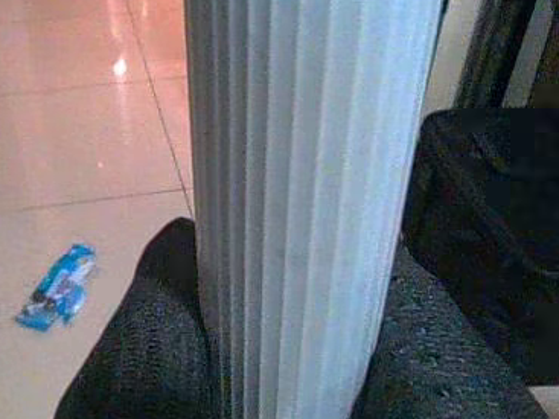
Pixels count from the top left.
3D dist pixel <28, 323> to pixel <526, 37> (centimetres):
112
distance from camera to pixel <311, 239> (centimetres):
6
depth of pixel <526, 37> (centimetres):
132
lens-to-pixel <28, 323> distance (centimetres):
99
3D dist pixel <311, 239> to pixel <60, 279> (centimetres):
107
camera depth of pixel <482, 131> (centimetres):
111
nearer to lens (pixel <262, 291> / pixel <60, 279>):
pixel <262, 291>
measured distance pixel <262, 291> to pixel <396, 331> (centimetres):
2
